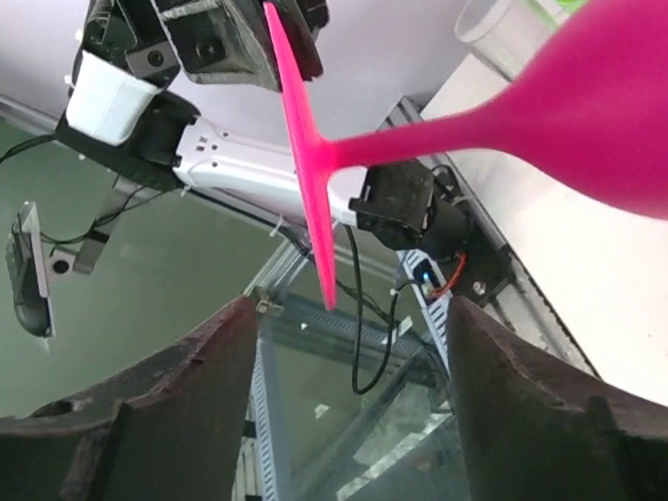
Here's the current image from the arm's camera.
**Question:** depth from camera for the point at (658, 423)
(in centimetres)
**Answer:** About 6.2 centimetres from the camera.

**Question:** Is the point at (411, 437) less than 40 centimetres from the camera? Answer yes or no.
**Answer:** No.

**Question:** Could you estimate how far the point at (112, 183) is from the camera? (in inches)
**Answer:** The point at (112, 183) sits about 32.2 inches away.

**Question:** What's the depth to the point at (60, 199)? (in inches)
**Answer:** Close to 31.9 inches.

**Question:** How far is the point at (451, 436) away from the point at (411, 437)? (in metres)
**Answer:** Straight line: 0.061 metres.

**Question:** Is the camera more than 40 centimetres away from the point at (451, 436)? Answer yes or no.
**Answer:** Yes.

